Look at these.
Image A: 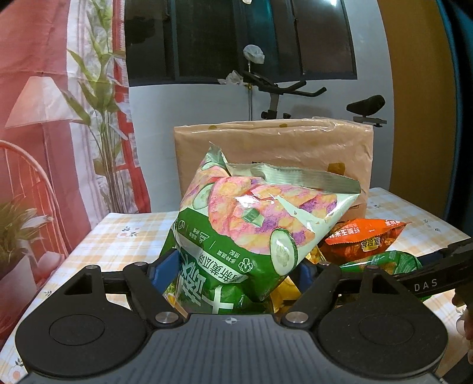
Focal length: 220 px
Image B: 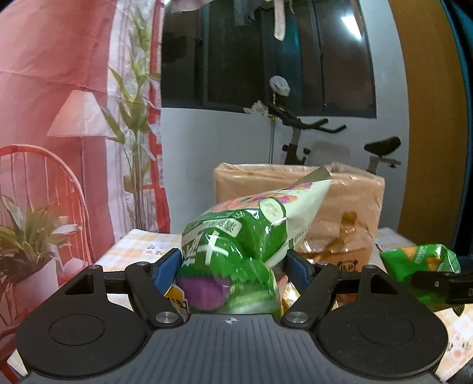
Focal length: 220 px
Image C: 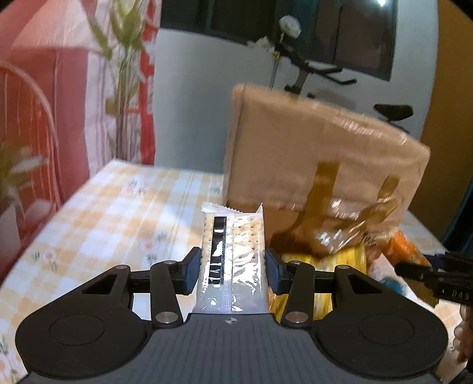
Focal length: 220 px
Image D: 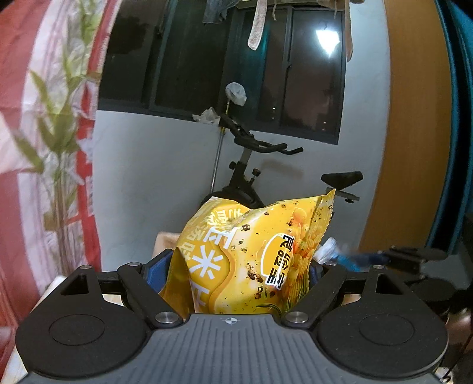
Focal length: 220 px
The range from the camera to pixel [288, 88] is 154 cm.
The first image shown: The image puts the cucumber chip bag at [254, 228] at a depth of 12 cm.
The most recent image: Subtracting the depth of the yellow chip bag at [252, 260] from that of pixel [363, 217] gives 115 cm.
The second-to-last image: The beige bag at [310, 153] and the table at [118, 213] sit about 32 cm from each other.
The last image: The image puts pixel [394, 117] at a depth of 64 cm.
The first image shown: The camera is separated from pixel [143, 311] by 6 cm.
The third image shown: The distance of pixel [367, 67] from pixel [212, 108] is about 114 cm.
